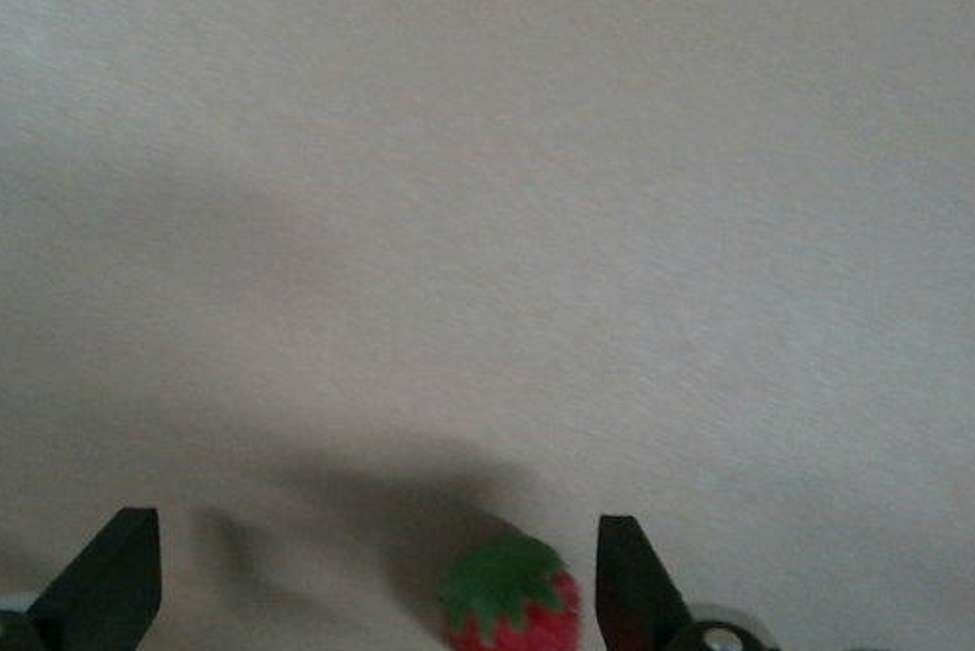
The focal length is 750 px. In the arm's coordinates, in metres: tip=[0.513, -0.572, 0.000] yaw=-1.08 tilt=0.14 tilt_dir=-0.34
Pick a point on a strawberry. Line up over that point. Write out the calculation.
Strawberry: at (511, 592)
Going straight down, the gripper lands at: (378, 547)
Offset right in the picture ≈ 0.026 m
Offset up in the picture ≈ -0.002 m
Picture right, in the arm's axes = (cos(yaw), sin(yaw)) = (cos(-1.08), sin(-1.08)) = (0.471, -0.882)
Picture up, in the arm's axes = (-sin(yaw), cos(yaw)) = (0.882, 0.471)
Move = offset right * picture right + offset up * picture up = 0.026 * (0.471, -0.882) + (-0.002) * (0.882, 0.471) = (0.010, -0.024) m
New position = tip + move = (0.513, -0.572) + (0.010, -0.024) = (0.523, -0.596) m
Distance to move = sqrt(0.010^2 + (-0.024)^2) = 0.026 m
Lined up already (within 0.02 m)? 0.026 >= 0.02, so no
